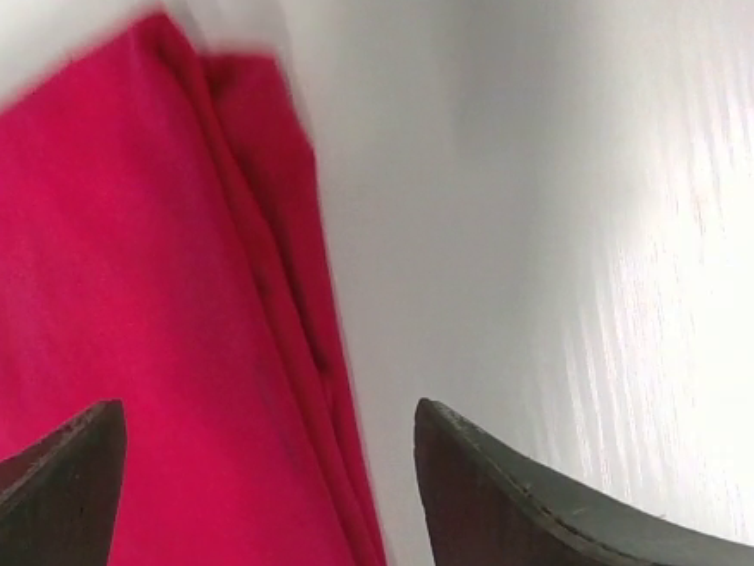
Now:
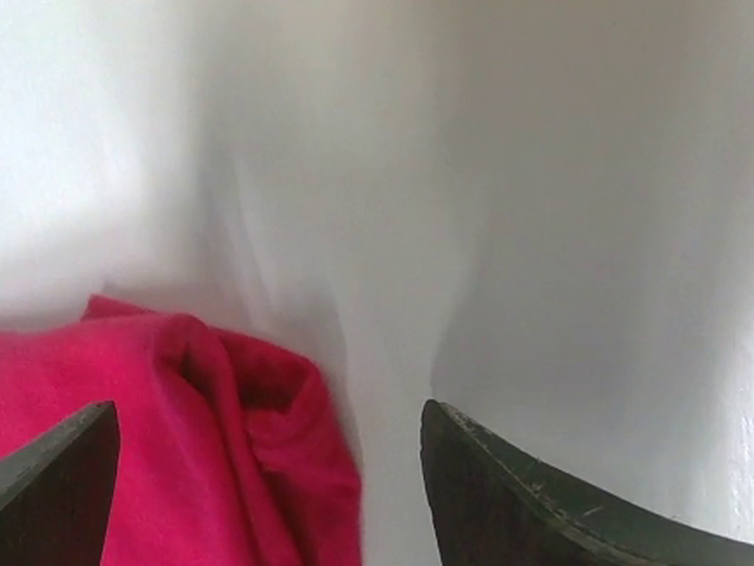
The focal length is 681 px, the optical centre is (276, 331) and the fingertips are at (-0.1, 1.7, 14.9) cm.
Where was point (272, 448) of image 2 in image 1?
[238, 123]
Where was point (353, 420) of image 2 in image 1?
[302, 94]
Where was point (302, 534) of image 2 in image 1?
[270, 207]
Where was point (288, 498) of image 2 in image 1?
[258, 179]
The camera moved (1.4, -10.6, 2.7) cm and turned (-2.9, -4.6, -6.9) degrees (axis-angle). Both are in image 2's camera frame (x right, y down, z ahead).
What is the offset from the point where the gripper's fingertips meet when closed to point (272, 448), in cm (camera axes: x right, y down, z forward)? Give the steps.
Same point in image 1: (238, 123)
Lens distortion: small
Without the rotation = (238, 123) rotated by (2.9, 4.6, 6.9) degrees = (320, 85)
Parallax in y = 85 - 448 = -363 px
Pixels from centre = 85 - 331 = -246 px
Depth = (focal length * move down - pixels from centre * move ahead) / parallax = (681 * (-10.6) - (-246) * 2.7) / (-363) = (-7218.6 - (-664.2)) / (-363) = -6554.4 / (-363) = 18.1 cm
Right of the camera = (x - centre x) * depth / focal length = (272 - 276) * 18.1 / 681 = -0.1 cm
Down from the camera = (y - centre y) * depth / focal length = (448 - 331) * 18.1 / 681 = 3.1 cm
Offset = (right, down, depth) - fingertips = (-0.1, 3.1, 18.1) - (-0.1, 1.7, 14.9) = (0.0, 1.4, 3.2) cm
Between the fingers? no
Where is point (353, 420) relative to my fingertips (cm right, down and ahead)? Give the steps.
Same point in image 1: (302, 94)
Lens distortion: small
Without the rotation = (302, 94) rotated by (2.9, 4.6, 6.9) degrees = (389, 61)
Parallax in y = 61 - 420 = -359 px
Pixels from centre = 61 - 331 = -270 px
Depth = (focal length * move down - pixels from centre * move ahead) / parallax = (681 * (-10.6) - (-270) * 2.7) / (-359) = (-7218.6 - (-729)) / (-359) = -6489.6 / (-359) = 18.1 cm
Right of the camera = (x - centre x) * depth / focal length = (353 - 276) * 18.1 / 681 = 2.0 cm
Down from the camera = (y - centre y) * depth / focal length = (420 - 331) * 18.1 / 681 = 2.4 cm
Offset = (right, down, depth) - fingertips = (2.0, 2.4, 18.1) - (-0.1, 1.7, 14.9) = (2.1, 0.7, 3.2) cm
Between the fingers? no
